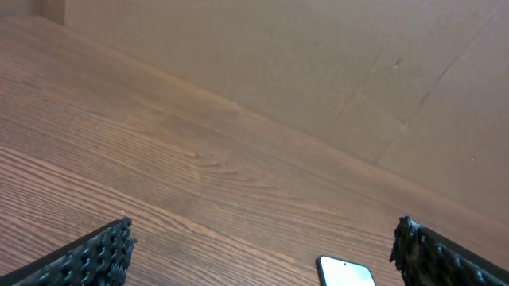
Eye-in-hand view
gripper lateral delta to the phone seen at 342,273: 11 centimeters to the right
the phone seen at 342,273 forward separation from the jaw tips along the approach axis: 14 centimeters
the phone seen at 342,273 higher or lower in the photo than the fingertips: lower
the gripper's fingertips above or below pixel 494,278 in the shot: above
